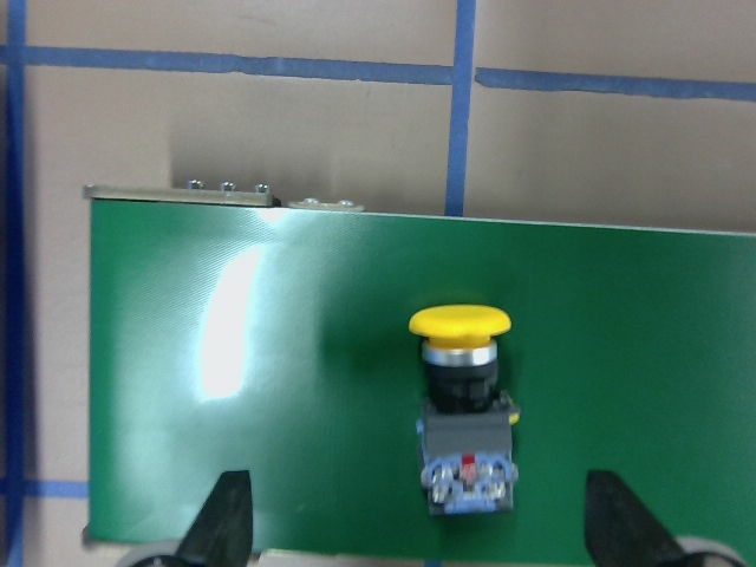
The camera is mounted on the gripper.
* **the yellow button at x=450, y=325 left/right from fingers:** right: 0.015 m
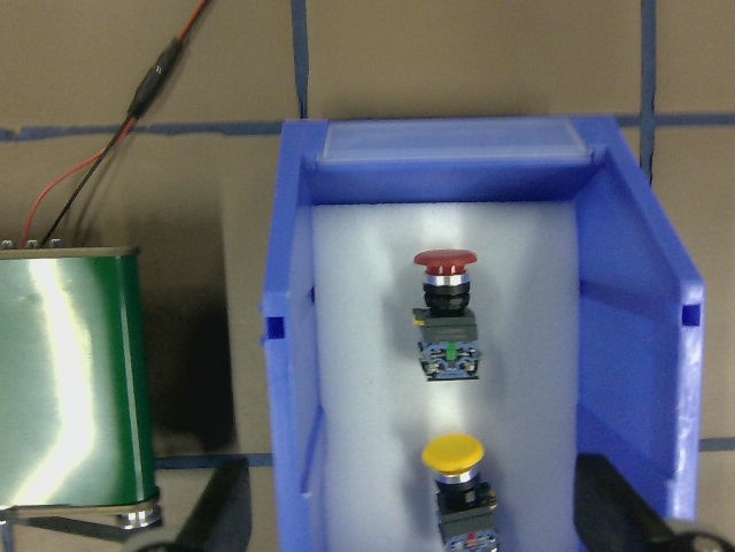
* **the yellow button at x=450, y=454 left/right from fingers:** right: 0.038 m
